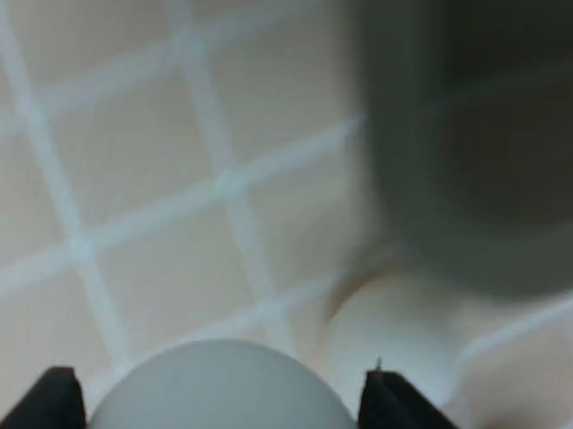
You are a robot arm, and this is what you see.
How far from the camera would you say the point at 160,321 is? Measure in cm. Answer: 22.8 cm.
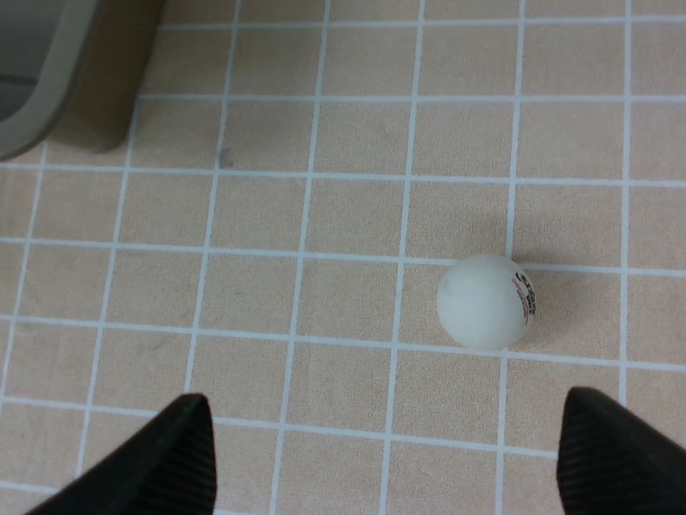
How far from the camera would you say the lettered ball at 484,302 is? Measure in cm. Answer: 24.6 cm.
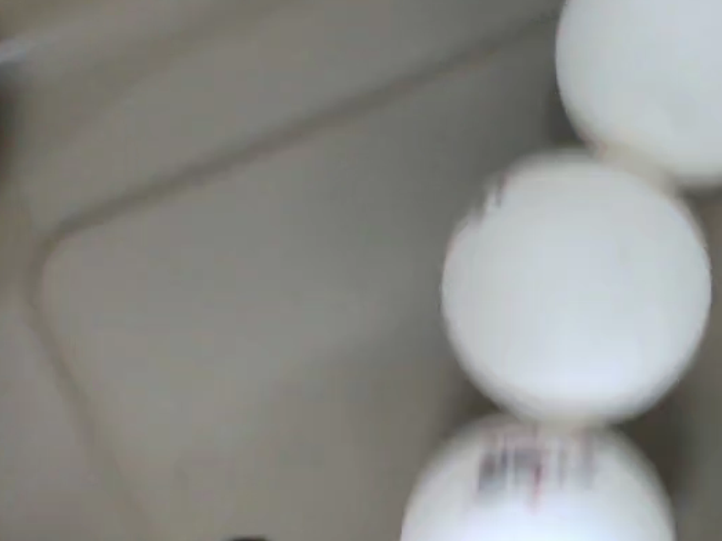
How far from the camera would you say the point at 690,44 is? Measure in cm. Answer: 17.9 cm.
